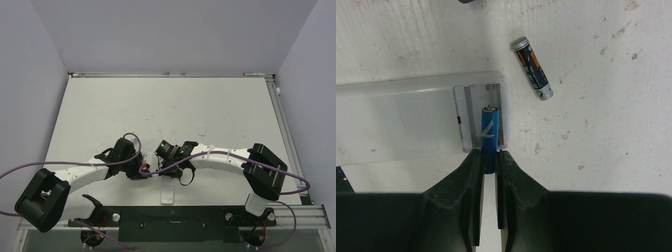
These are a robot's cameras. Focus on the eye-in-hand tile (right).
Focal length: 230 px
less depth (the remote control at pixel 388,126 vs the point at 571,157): the remote control at pixel 388,126
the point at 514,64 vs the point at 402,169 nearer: the point at 514,64
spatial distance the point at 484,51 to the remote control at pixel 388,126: 76 millimeters
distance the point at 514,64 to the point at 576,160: 97 millimeters
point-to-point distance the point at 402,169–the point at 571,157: 138 millimeters
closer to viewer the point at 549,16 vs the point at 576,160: the point at 549,16
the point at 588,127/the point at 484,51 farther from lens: the point at 588,127
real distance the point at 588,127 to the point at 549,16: 87 millimeters
